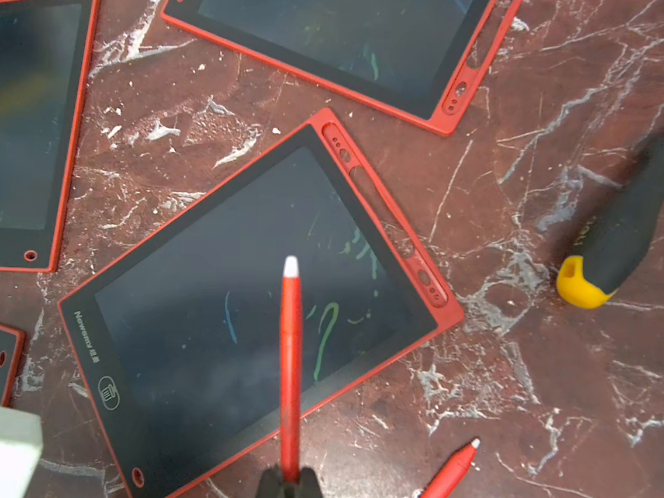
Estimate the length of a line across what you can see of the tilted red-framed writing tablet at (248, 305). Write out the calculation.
True span ≈ 21.3 cm
Edges: (92, 403), (380, 224)
Span in pixels = sqrt((380 - 92)^2 + (403 - 224)^2) = 339 px
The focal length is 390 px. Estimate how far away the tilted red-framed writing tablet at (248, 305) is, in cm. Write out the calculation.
Depth = focal length * true span / span in pixels = 390 * 21.3 / 339 = 24.5 cm
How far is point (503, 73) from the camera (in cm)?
22.9
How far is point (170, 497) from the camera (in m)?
0.237
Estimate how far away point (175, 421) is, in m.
0.244
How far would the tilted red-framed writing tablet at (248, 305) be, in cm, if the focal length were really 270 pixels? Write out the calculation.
Depth = focal length * true span / span in pixels = 270 * 21.3 / 339 = 17.0 cm
